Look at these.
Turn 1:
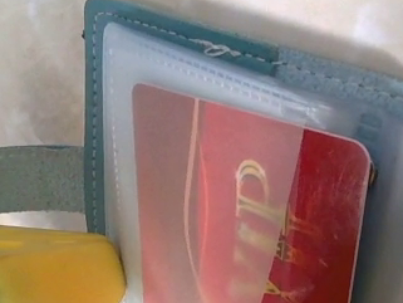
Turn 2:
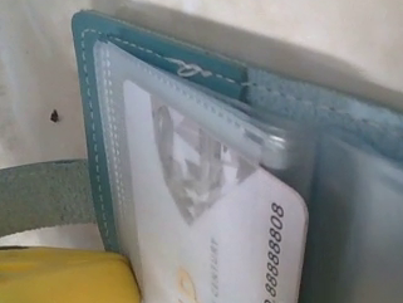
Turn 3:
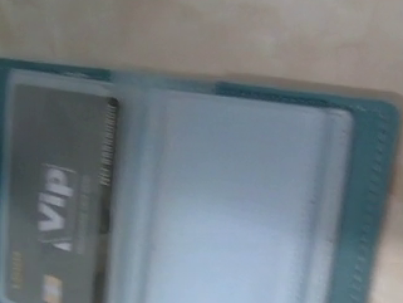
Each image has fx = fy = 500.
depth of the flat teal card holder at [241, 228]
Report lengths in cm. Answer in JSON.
{"result_cm": 15.7}
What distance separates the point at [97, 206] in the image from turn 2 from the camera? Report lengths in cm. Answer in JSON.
{"result_cm": 14.2}
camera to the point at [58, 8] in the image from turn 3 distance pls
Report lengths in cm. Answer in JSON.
{"result_cm": 20.1}
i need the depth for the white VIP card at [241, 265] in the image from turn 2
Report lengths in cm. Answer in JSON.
{"result_cm": 8.6}
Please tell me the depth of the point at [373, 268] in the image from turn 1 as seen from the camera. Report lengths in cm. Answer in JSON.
{"result_cm": 7.3}
